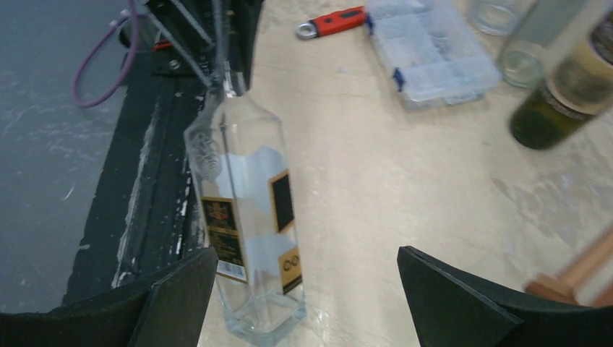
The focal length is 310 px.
What left-right shift would put the TCP in line with the bottle at [235, 144] (millimeters)?
Answer:
left: 54
Along the approach direction, how far is the bottle at [235, 144] past the fingertips (millimeters)? Number only.
Answer:
107
how much to nudge the hand left or right for the label at [217, 206]
[millimeters]
Answer:
left: 71
By how much should the gripper move forward to bring its tips level with the label at [217, 206] (millimeters)? Number only.
Answer:
86
